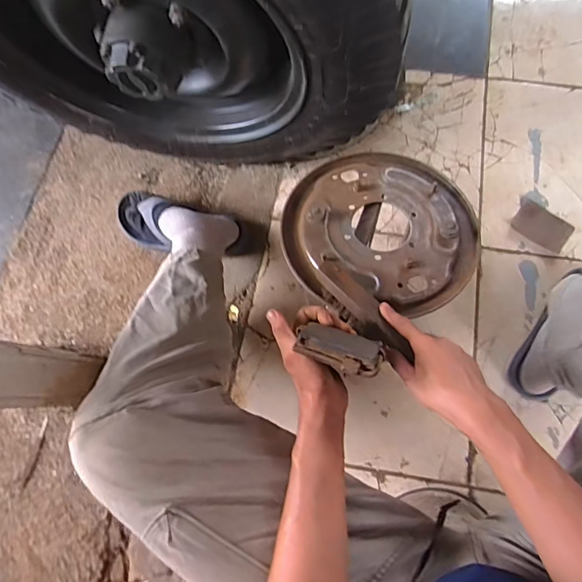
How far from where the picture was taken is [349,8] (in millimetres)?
427

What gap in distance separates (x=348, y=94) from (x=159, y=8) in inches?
10.51

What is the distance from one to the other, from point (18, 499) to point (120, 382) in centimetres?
44.9

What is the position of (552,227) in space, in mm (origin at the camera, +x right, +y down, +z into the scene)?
(489, -119, 752)

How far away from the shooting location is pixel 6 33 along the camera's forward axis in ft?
1.976

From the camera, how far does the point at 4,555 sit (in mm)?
781

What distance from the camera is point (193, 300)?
2.075ft

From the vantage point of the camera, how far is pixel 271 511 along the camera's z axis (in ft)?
1.507

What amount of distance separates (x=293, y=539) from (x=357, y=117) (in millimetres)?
547

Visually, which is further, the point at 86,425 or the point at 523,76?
the point at 523,76

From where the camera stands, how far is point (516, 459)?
38.3 cm

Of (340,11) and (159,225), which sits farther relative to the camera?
(159,225)

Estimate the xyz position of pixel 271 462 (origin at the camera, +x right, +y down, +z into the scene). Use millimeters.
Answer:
(-16, 174, 479)

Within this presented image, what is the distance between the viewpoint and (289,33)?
495 mm

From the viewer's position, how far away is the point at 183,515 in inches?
17.42

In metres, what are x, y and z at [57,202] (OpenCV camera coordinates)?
(-0.478, -0.190, 0.955)

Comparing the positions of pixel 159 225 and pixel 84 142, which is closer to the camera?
pixel 159 225

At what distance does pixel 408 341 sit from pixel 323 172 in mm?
358

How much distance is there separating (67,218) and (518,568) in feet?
3.082

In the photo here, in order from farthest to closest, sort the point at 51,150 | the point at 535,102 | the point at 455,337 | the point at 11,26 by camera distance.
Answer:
the point at 51,150 > the point at 535,102 > the point at 455,337 > the point at 11,26

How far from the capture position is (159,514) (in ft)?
1.452

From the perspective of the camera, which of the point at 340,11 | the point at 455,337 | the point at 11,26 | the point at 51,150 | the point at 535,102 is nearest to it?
the point at 340,11

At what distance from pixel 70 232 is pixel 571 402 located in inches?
38.19
